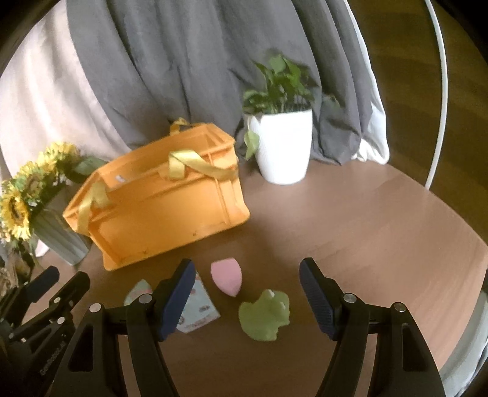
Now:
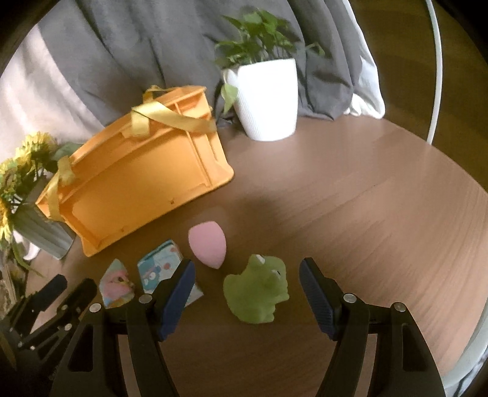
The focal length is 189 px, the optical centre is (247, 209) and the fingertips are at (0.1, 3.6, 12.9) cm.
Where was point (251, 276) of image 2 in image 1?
[261, 303]
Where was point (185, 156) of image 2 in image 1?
[210, 197]
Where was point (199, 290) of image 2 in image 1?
[217, 312]
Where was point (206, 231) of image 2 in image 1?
[226, 266]
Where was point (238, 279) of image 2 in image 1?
[251, 306]
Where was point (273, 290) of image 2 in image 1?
[278, 316]
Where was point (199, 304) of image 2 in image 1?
[216, 324]
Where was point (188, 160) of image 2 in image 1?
[212, 200]
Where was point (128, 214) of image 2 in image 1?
[153, 239]
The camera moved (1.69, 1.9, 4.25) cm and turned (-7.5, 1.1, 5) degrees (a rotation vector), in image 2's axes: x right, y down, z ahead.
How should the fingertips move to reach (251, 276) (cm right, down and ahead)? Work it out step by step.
Match in image 1: (261, 303)
Lens distortion: too large to triangulate
Depth ~ 13.7 cm
Right of the camera = (x - centre x) * depth / focal length = (251 - 247) * 13.7 / 189 = 0.3 cm
Down from the camera = (y - centre y) * depth / focal length = (276 - 209) * 13.7 / 189 = 4.9 cm
From the fingertips = (right, down, depth) - fingertips = (0.3, 4.9, 13.7) - (0.1, 3.6, 12.9) = (0.2, 1.3, 0.8) cm
Between the fingers? maybe
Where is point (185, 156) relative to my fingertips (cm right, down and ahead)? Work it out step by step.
Match in image 1: (210, 197)
Lens distortion: too large to triangulate
Depth ~ 22.3 cm
Right of the camera ~ -7.8 cm
Down from the camera ~ -6.8 cm
From the fingertips = (right, down, depth) - fingertips = (-7.8, -6.8, 22.3) - (0.1, 3.6, 12.9) = (-7.9, -10.4, 9.4) cm
Between the fingers? no
